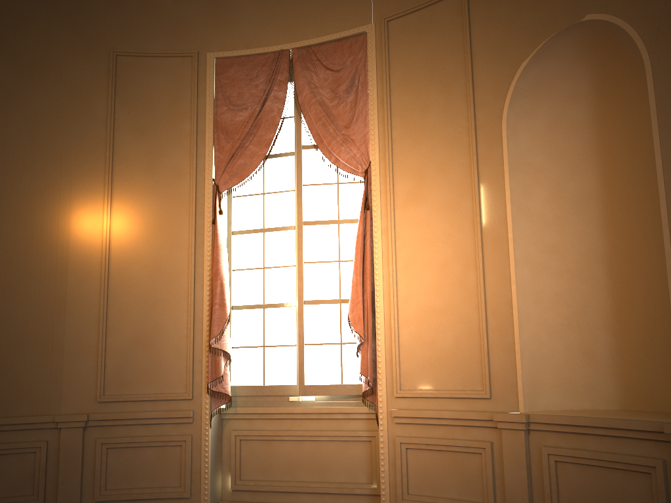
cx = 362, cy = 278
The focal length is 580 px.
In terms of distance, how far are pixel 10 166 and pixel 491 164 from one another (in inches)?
140

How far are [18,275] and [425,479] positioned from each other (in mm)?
3300

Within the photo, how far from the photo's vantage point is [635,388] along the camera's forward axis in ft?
11.2

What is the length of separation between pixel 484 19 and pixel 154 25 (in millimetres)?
2730

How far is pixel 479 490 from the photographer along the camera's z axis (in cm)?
360

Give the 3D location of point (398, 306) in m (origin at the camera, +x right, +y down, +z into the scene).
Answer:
(0.25, 0.20, 4.06)

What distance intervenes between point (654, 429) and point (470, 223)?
164 cm

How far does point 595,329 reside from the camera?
3592mm

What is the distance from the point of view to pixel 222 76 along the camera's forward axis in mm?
4743

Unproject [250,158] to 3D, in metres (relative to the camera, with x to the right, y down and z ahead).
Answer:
(-0.88, -0.95, 4.60)

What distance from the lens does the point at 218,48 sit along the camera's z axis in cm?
479

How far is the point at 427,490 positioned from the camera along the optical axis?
3.80 meters

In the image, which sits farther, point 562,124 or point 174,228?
point 174,228

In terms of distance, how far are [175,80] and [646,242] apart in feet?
12.3

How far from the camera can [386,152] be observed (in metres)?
4.22

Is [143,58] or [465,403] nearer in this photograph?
[465,403]

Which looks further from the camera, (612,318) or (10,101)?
(10,101)

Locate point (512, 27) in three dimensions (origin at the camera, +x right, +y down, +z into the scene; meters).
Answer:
(0.96, -1.61, 3.73)

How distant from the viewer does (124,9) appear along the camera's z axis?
481 centimetres

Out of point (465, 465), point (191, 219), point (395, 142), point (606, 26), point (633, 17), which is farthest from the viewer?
point (191, 219)

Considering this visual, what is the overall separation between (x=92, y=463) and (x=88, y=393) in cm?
50

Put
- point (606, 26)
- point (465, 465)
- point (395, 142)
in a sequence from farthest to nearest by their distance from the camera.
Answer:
point (395, 142) > point (465, 465) > point (606, 26)

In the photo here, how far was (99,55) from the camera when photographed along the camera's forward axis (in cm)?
471
